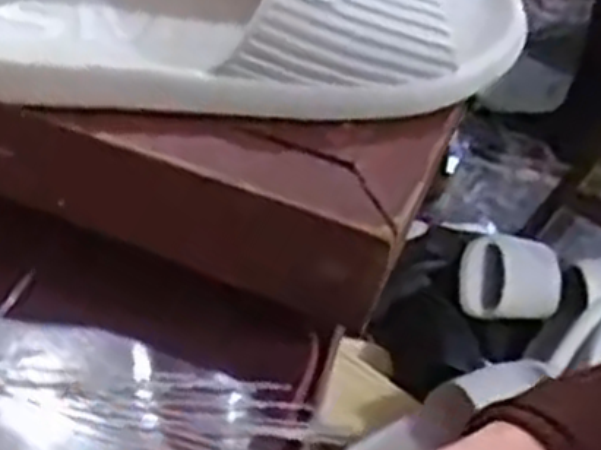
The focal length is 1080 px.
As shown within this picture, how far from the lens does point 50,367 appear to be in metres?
0.46

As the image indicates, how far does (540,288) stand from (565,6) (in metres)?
0.91

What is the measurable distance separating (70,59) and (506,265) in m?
1.08

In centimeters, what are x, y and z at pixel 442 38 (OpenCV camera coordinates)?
(6.1, -8.2, 49.7)

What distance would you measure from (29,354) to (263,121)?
0.481 ft

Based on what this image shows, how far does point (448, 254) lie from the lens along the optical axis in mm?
1504

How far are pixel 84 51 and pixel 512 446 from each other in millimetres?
258

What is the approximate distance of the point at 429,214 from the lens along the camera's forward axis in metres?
1.63

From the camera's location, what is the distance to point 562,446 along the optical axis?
0.36 metres

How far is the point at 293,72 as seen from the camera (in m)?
0.48

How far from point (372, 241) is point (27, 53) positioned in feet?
0.57

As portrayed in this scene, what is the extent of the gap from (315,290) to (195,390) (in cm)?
7.0

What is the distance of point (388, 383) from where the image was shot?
133.6 cm

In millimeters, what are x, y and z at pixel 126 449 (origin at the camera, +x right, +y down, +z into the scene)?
(-73, 95, 447)

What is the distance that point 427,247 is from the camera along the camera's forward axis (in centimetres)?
150.2

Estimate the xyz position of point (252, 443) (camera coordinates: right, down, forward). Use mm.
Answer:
(-21, 94, 458)

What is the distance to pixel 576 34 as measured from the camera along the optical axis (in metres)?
2.31

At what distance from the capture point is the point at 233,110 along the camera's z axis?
47.9 centimetres
